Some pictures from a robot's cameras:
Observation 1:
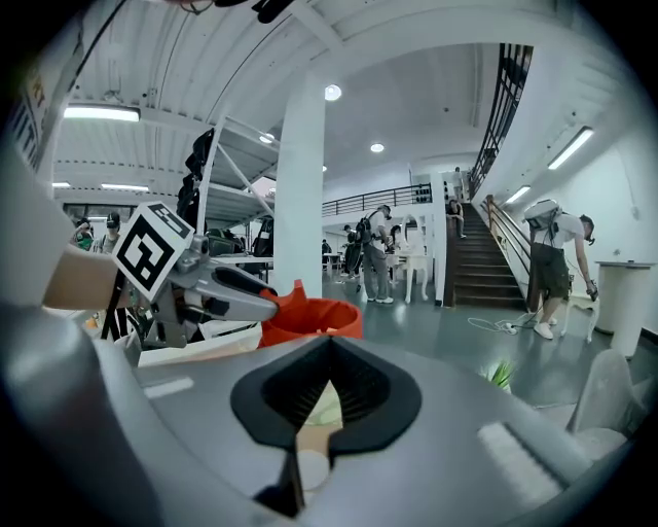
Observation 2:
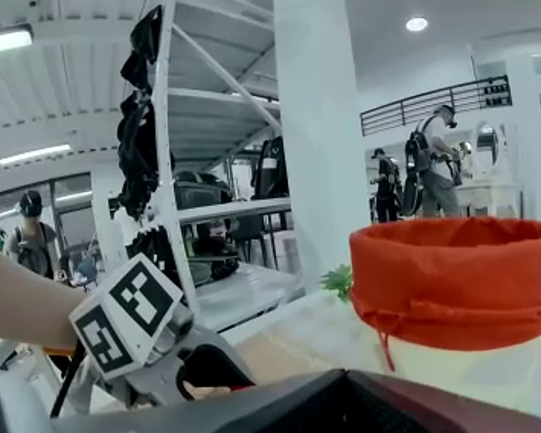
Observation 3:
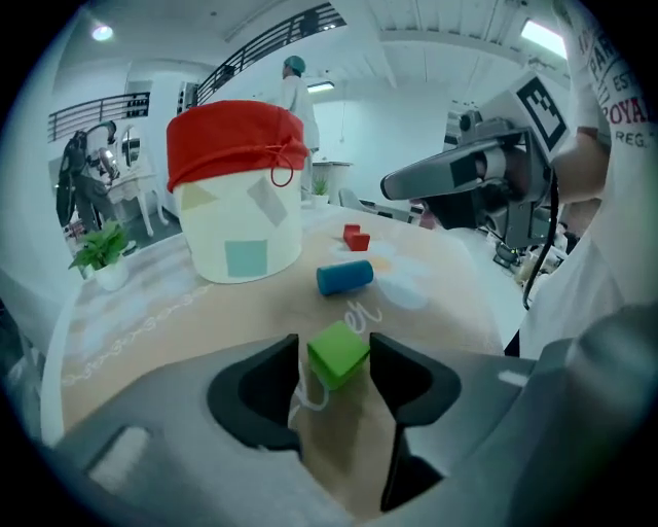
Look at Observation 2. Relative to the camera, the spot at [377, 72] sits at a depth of 18 ft.
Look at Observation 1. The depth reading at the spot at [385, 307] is 7 ft.
